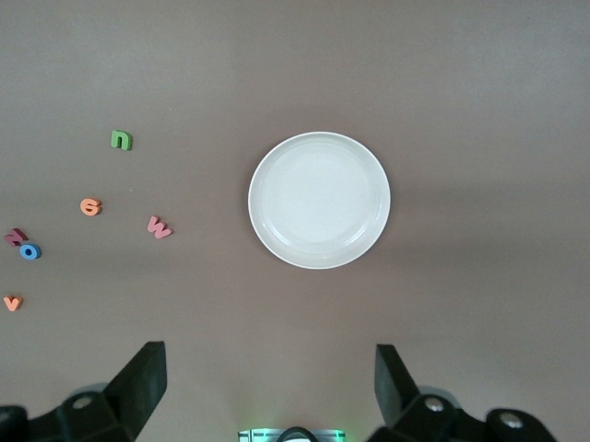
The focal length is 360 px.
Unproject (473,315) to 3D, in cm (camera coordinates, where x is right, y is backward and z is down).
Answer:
(28.7, -57.8, 15.2)

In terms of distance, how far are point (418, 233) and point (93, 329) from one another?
0.552 metres

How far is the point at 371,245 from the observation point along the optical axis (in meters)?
0.519

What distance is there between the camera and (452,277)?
55.8cm

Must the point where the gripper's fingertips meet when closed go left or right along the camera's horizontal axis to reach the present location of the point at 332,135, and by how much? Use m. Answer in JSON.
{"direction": "right", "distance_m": 0.058}

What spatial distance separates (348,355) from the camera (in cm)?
60.4

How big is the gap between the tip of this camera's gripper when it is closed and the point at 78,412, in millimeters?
82

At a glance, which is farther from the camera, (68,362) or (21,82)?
(68,362)

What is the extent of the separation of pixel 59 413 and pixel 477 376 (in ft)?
2.204

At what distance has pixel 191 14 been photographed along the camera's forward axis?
1.483ft

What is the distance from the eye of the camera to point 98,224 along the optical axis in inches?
21.14

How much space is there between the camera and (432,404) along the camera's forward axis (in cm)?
10.3

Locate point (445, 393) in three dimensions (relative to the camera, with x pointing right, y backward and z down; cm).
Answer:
(26.2, -62.5, 30.3)

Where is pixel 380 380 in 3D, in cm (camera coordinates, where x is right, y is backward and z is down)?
(3.3, -14.2, 6.3)

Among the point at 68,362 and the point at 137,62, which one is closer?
the point at 137,62

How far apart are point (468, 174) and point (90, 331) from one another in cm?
65.1

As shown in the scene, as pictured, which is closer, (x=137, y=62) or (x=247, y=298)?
(x=137, y=62)

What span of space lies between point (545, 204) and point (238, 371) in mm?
557

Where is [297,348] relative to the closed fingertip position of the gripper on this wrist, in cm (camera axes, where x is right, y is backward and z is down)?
(1.1, -43.6, 15.3)

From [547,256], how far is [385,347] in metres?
0.539

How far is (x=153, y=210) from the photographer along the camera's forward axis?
0.530 metres

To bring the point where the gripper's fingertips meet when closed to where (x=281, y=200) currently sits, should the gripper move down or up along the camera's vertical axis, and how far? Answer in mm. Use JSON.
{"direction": "up", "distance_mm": 92}

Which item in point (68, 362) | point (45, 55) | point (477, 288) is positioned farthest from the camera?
point (68, 362)

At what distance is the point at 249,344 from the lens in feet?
1.964

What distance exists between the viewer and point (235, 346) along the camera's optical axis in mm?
600

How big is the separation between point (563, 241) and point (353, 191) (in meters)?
0.336

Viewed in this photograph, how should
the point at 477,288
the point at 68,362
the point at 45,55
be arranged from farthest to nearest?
the point at 68,362 > the point at 477,288 > the point at 45,55
